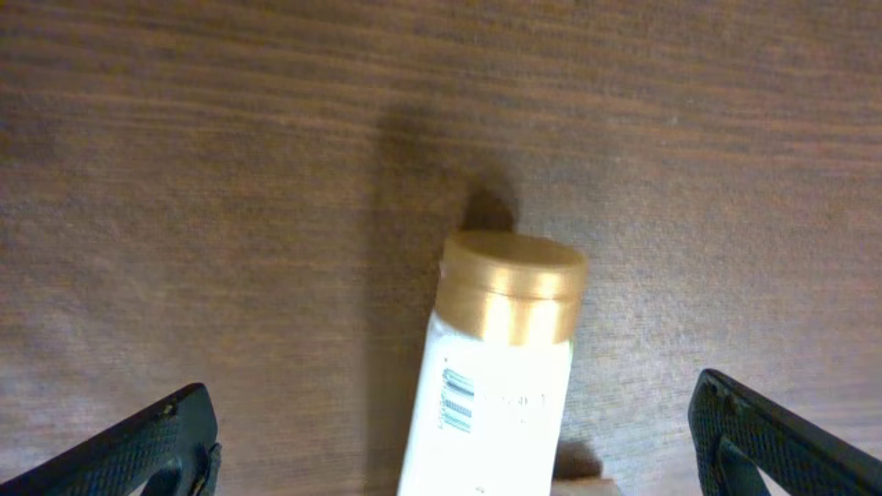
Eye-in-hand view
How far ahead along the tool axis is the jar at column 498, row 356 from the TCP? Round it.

about 4 cm

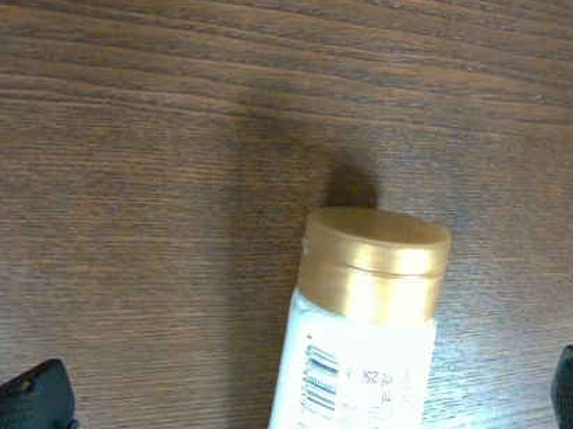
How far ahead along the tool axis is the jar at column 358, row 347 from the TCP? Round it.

about 4 cm

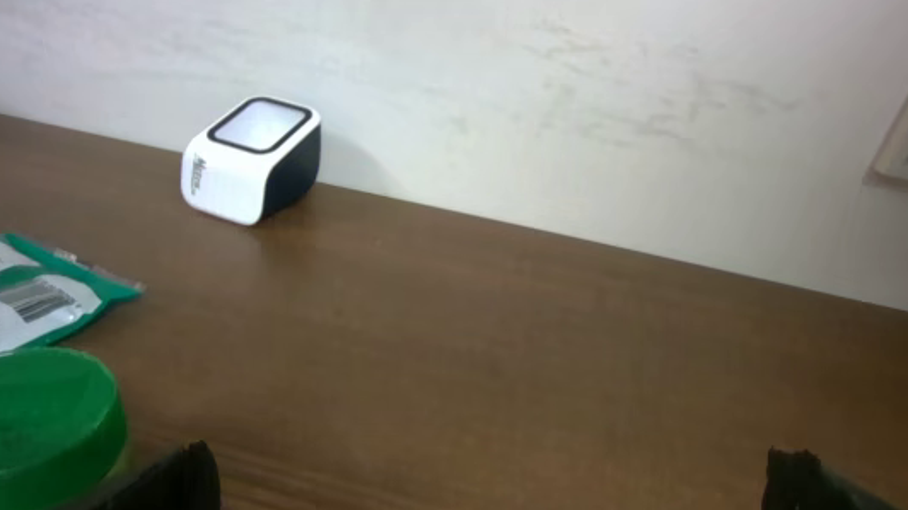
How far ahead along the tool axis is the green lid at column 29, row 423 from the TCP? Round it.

about 8 cm

